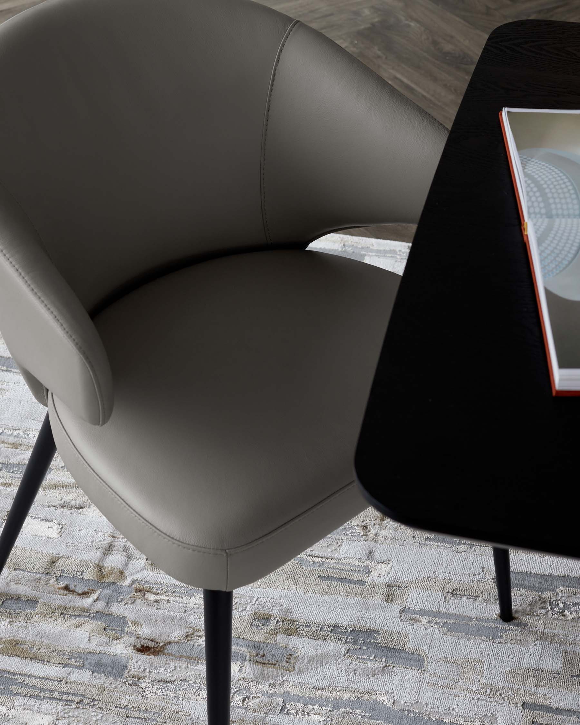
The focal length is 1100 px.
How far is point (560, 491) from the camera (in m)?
1.056
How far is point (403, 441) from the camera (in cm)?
108.7
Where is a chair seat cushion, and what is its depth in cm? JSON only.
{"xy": [232, 410], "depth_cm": 146.3}
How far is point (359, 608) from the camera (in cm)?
178.7
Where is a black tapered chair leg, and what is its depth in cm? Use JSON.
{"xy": [503, 582], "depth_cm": 172.9}
